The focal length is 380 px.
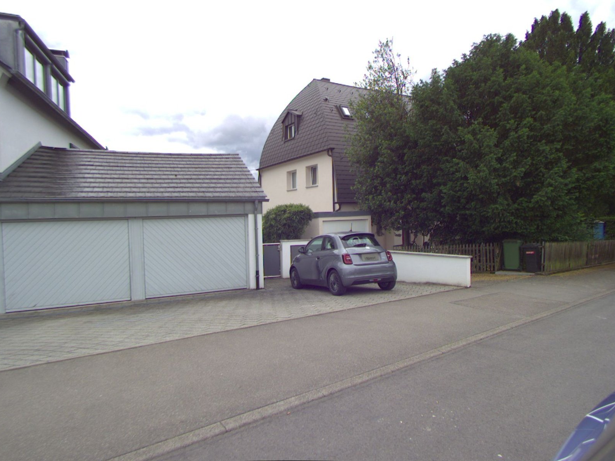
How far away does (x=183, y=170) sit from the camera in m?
11.9

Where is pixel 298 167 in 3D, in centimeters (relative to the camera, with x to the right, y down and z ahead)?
(-55, -364, 2298)

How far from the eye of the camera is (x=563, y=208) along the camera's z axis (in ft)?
42.3

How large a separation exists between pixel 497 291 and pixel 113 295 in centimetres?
947

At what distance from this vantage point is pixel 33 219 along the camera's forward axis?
352 inches

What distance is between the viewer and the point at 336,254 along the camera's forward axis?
926 centimetres

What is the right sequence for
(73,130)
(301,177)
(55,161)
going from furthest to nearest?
(301,177)
(73,130)
(55,161)

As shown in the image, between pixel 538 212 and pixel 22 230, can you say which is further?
pixel 538 212

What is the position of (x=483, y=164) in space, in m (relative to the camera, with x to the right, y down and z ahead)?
(5.69, -2.04, 12.57)

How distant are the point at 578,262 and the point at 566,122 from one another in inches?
203

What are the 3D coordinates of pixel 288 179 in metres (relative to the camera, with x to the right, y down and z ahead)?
(-1.22, -3.13, 24.40)

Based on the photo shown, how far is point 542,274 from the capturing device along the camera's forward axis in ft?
39.7

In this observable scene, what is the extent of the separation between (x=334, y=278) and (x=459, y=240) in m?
7.49

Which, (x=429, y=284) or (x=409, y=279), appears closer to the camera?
(x=429, y=284)

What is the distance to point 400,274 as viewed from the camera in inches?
453

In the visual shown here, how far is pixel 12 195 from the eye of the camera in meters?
8.61

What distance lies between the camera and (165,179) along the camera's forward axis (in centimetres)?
1109

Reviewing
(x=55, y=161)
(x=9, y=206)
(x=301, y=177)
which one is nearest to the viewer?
(x=9, y=206)

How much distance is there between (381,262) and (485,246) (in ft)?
20.9

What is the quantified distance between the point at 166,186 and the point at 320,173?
37.6 feet

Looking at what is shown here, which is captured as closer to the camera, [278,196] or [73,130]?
[73,130]

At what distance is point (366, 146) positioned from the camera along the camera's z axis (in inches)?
632

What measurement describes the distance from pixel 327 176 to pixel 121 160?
11.0m
